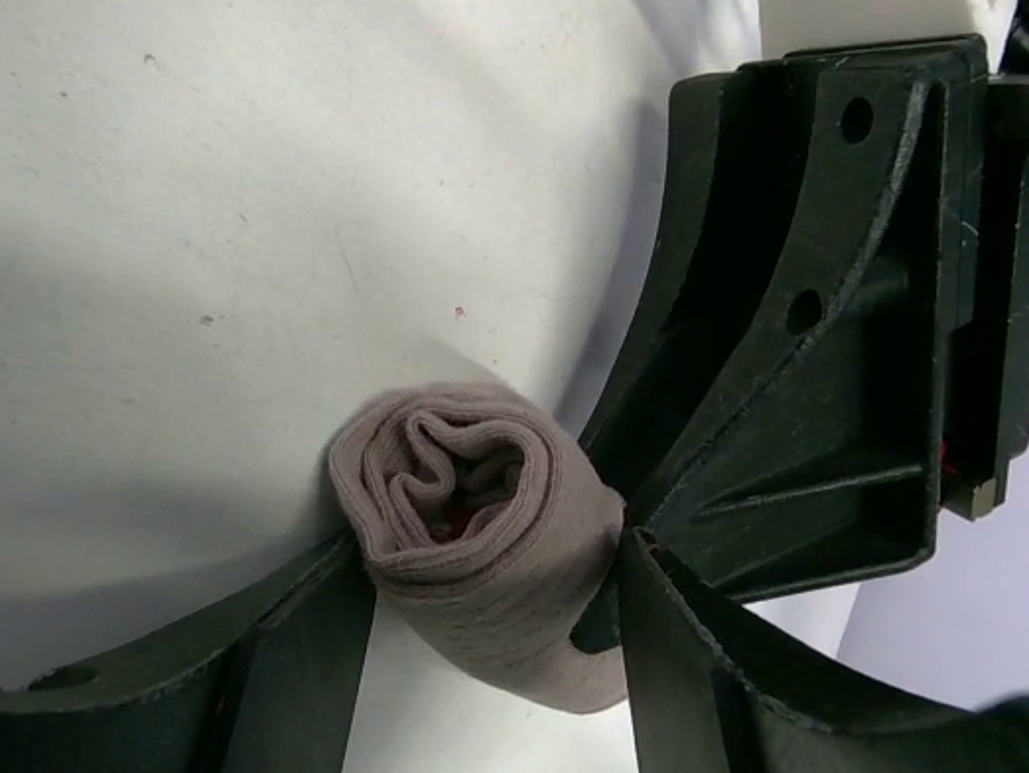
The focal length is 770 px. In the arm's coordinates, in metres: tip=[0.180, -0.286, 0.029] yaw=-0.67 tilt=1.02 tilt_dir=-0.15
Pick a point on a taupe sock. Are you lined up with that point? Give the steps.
Taupe sock: at (481, 513)
Going straight down, the gripper lands at: (406, 506)
Error right in the image: about -0.006 m, after correcting for the viewing angle (in raw pixels, the point is right of the landing spot)
Error up in the image: about 0.009 m
Image right, in the arm's axes = (cos(yaw), sin(yaw)) = (cos(-0.67), sin(-0.67)) = (0.784, -0.621)
Image up, in the arm's axes = (-sin(yaw), cos(yaw)) = (0.621, 0.784)
Move = error right * image right + error up * image up = -0.006 * (0.784, -0.621) + 0.009 * (0.621, 0.784) = (0.001, 0.011) m
Target = tip + move = (0.180, -0.286) + (0.001, 0.011) = (0.181, -0.275) m
Distance to move = sqrt(0.001^2 + 0.011^2) = 0.011 m
Lined up (within 0.02 m)? 0.011 < 0.02, so yes
